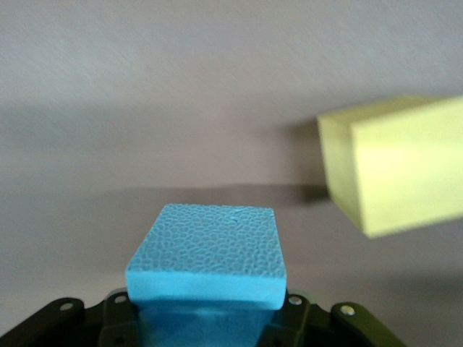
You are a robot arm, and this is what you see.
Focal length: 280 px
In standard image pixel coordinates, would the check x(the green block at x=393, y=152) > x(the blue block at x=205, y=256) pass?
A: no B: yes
B

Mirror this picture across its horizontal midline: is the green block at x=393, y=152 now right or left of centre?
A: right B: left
A

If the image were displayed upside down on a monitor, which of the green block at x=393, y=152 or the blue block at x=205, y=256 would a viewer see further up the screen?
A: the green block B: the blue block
B

